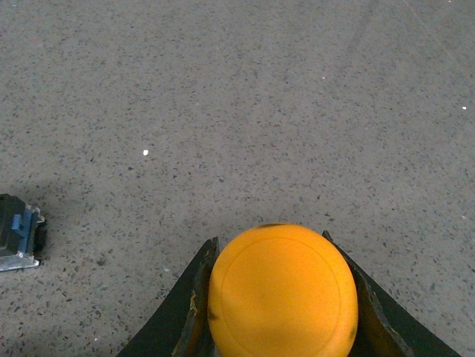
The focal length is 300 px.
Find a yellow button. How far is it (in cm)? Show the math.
Pixel: (282, 294)
Edges: (208, 290), (356, 290)
Size in the image = 356 - 208 = 148 px
Physical size ~ 3.7 cm
Distance from the camera = focal length * physical size / size in the image = 300 * 3.7 / 148 = 7.5 cm
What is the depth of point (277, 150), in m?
0.225
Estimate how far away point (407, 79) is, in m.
0.291
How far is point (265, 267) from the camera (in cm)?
7.5
